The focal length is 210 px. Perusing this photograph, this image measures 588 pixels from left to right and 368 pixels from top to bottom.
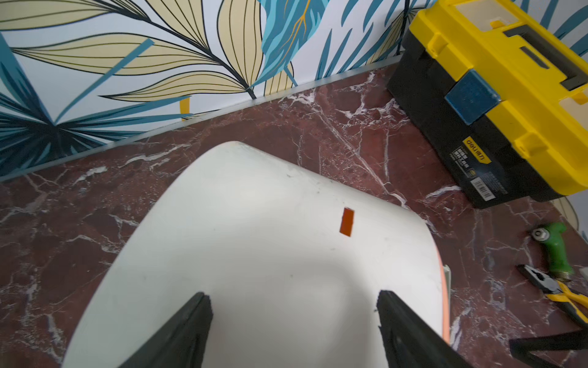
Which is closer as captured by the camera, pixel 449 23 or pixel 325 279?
pixel 325 279

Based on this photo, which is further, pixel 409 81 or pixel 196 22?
pixel 409 81

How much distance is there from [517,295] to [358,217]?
44.4 centimetres

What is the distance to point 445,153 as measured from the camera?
428 mm

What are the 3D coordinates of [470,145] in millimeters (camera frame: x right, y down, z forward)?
(325, -64, 378)

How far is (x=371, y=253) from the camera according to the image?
118mm

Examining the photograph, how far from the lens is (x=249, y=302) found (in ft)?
0.323

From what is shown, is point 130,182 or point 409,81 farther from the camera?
point 409,81

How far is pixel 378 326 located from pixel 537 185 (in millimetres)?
383

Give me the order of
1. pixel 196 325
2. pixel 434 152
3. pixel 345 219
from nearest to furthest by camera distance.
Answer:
pixel 196 325 < pixel 345 219 < pixel 434 152

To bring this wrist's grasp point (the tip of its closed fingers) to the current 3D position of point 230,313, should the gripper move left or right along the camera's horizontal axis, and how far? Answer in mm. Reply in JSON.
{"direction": "left", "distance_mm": 30}

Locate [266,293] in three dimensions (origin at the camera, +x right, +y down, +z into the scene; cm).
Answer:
(-1.3, 5.1, 10.1)

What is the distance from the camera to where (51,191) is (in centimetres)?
36.0

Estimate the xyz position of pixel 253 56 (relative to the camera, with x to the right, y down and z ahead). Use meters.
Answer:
(-0.080, -0.235, 0.411)

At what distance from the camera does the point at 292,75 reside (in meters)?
0.491

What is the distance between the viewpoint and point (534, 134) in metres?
0.290

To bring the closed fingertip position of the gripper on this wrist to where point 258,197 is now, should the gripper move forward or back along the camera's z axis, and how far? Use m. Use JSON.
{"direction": "forward", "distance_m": 0.033}

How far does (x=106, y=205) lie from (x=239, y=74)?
1.092ft

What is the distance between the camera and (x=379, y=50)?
1.811 ft

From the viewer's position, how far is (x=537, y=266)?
0.380m

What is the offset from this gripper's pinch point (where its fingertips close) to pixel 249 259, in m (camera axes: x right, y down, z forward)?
(-0.023, -0.013, 0.013)

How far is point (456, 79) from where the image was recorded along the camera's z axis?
35.0cm

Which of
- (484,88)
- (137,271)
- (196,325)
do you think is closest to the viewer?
(196,325)

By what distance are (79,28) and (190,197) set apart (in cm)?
33.4

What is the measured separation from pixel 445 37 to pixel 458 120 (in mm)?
136

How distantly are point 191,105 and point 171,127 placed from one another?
6.0 cm

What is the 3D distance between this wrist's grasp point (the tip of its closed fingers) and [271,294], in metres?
0.012
